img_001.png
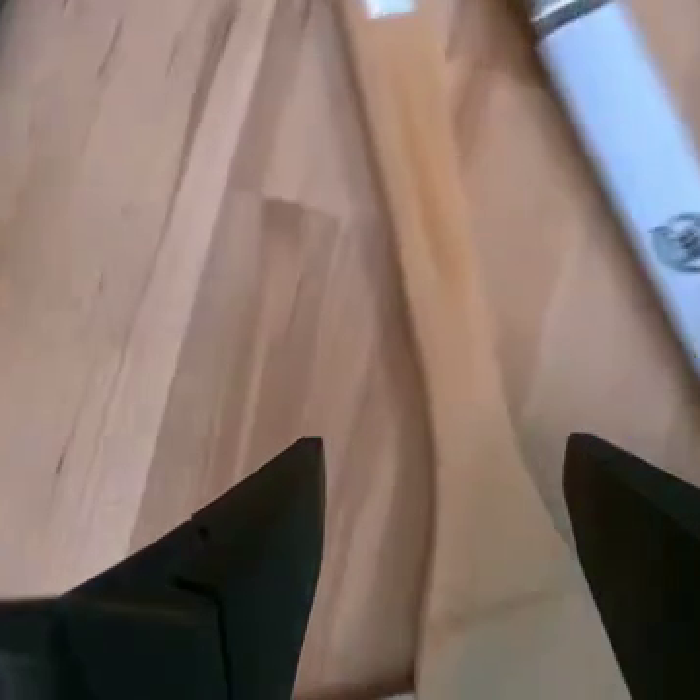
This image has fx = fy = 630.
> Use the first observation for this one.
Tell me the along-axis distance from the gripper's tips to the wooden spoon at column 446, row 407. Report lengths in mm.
53 mm
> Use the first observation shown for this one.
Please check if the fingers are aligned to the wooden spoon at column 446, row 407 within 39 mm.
Yes
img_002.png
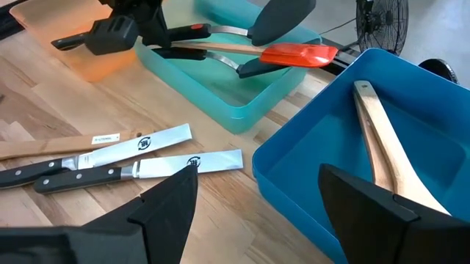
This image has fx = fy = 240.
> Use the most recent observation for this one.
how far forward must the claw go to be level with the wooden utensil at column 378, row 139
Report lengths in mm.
148 mm
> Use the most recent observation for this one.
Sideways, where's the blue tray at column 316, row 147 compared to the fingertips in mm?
Right by 89 mm
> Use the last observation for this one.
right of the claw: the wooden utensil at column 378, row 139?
Yes
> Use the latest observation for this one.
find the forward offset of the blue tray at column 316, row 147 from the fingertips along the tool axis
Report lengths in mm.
194 mm
